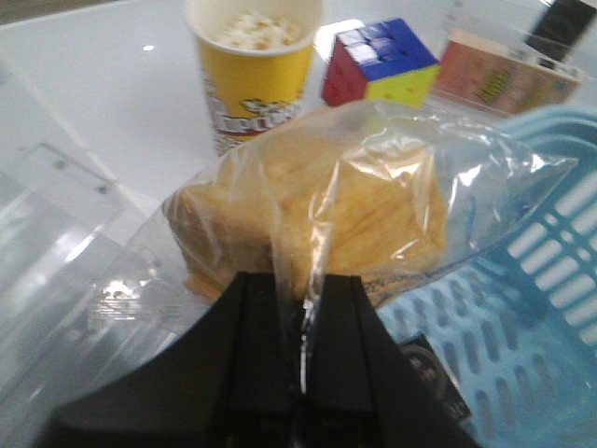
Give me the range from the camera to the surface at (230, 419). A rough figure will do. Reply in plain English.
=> In this image, the depth of the surface at (230, 419) is roughly 7 cm.
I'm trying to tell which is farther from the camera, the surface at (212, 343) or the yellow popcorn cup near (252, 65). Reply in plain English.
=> Checking the surface at (212, 343) against the yellow popcorn cup near (252, 65), the farther from the camera turns out to be the yellow popcorn cup near (252, 65).
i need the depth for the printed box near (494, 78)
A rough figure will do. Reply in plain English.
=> Seen from the camera, the printed box near (494, 78) lies at a depth of 54 cm.
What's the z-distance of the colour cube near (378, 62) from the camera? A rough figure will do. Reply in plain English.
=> In camera coordinates, the colour cube near (378, 62) has a depth of 49 cm.
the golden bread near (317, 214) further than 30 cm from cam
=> No
